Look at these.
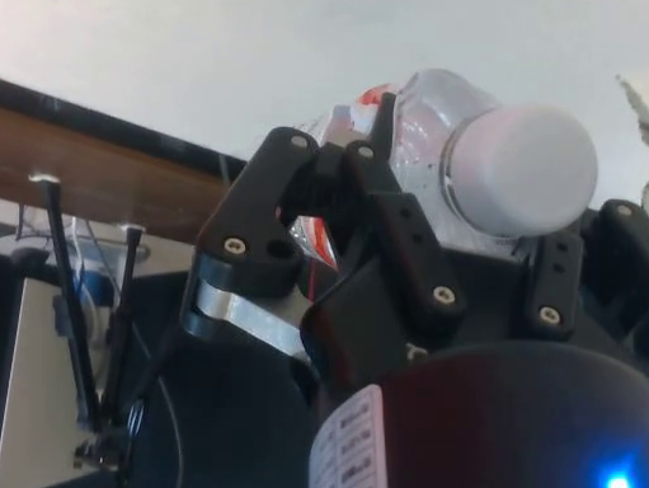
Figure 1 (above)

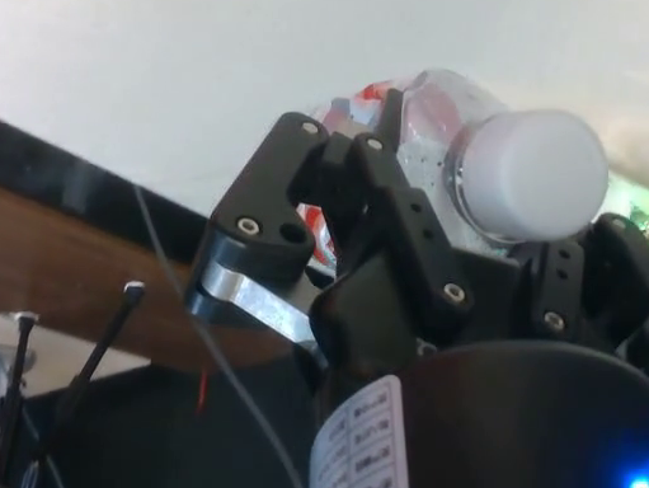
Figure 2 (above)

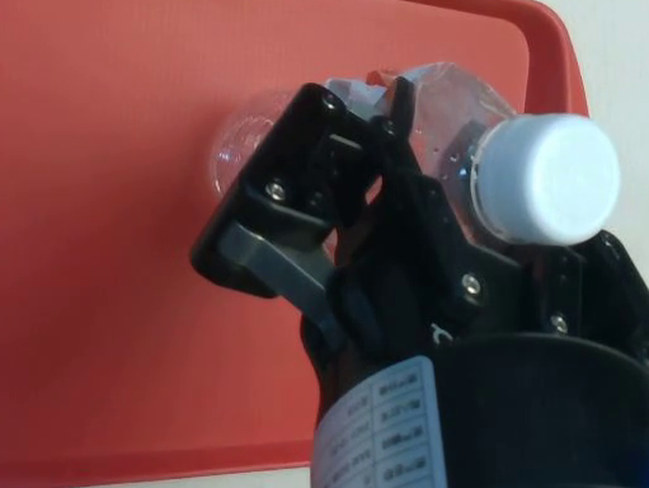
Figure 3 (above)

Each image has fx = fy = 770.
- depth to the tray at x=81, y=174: 0.357 m.
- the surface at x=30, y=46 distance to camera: 0.343 m.
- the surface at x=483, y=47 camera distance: 0.435 m.
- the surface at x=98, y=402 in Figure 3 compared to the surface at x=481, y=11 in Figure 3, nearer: The surface at x=98, y=402 in Figure 3.
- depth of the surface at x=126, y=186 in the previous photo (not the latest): 0.932 m.
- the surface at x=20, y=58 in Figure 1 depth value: 0.581 m.
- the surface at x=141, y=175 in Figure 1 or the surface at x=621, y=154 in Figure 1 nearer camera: The surface at x=621, y=154 in Figure 1.
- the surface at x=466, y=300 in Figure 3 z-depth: 0.146 m.
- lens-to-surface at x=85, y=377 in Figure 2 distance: 1.125 m.
